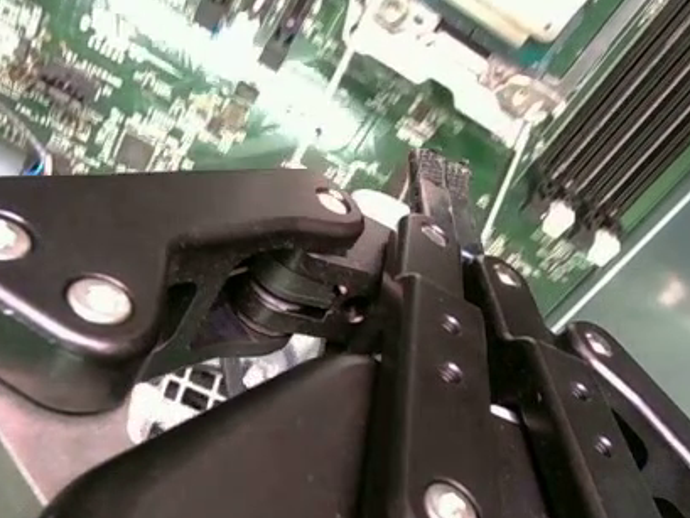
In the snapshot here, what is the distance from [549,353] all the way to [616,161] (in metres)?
0.142

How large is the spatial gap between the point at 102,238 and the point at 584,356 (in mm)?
84

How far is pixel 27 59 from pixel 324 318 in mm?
158

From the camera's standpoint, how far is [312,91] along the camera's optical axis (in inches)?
8.71

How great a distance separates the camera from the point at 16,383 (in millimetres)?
72

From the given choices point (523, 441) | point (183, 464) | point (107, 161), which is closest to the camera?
point (183, 464)

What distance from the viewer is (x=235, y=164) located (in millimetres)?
237

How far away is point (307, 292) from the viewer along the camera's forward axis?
0.387 ft

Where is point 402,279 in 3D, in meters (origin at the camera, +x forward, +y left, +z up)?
(0.109, -0.009, -0.003)

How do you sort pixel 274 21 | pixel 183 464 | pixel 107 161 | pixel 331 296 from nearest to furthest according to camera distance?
pixel 183 464, pixel 331 296, pixel 274 21, pixel 107 161

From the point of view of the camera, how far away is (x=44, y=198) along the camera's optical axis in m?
0.084

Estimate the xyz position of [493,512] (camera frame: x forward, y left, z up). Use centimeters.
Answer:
(6.9, -1.6, -2.7)

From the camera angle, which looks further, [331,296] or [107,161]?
[107,161]

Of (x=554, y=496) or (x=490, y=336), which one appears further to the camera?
(x=490, y=336)

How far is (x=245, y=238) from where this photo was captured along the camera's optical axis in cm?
10.1

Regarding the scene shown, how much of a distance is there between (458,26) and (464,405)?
150 mm

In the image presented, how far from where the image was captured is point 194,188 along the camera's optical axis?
103 mm

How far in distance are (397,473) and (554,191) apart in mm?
171

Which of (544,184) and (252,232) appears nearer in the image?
(252,232)

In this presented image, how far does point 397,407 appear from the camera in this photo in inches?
3.04

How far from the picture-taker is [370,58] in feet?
0.703

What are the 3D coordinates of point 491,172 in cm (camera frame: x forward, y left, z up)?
(23.3, -5.1, 3.0)

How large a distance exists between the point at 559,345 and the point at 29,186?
0.303ft
